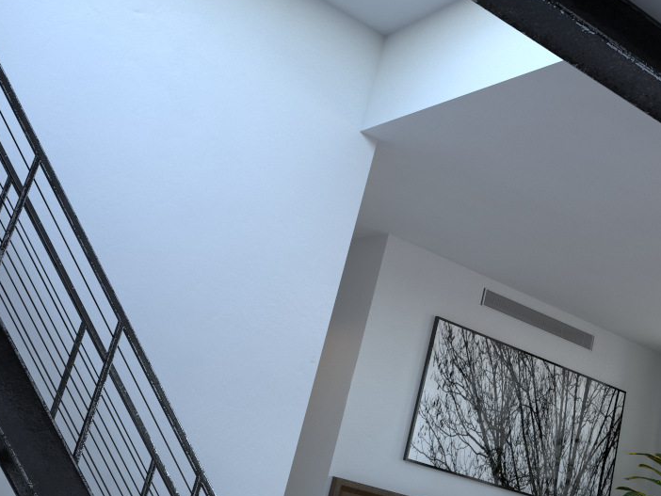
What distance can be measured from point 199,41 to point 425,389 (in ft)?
12.8

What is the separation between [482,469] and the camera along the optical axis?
7.62 m

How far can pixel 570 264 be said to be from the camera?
22.4 ft

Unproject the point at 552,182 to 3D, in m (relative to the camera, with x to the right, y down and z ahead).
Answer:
(1.40, -0.42, 5.25)

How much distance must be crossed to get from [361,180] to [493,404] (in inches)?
133

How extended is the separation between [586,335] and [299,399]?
4.68 meters

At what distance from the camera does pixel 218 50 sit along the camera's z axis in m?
4.80

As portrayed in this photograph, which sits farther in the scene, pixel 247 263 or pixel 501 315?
pixel 501 315

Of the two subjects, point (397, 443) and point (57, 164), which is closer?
point (57, 164)

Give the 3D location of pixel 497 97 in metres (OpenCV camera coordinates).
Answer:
(0.88, -0.79, 4.34)

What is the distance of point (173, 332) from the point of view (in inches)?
178

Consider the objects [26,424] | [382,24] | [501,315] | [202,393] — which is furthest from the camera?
[501,315]

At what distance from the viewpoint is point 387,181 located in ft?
19.8

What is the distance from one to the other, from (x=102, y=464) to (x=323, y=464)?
9.67 feet

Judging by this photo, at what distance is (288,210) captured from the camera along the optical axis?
4.96 m

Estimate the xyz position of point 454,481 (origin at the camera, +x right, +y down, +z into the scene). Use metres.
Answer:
(1.10, 2.07, 7.48)

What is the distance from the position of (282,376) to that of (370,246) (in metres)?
2.83

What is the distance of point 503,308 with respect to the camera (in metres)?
8.45

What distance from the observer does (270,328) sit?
15.9 ft

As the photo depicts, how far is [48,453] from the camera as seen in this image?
3.33m

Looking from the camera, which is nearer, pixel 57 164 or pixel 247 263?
pixel 57 164

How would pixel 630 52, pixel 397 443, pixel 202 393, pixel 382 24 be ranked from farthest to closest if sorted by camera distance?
1. pixel 397 443
2. pixel 382 24
3. pixel 202 393
4. pixel 630 52

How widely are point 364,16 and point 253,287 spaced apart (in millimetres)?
1883
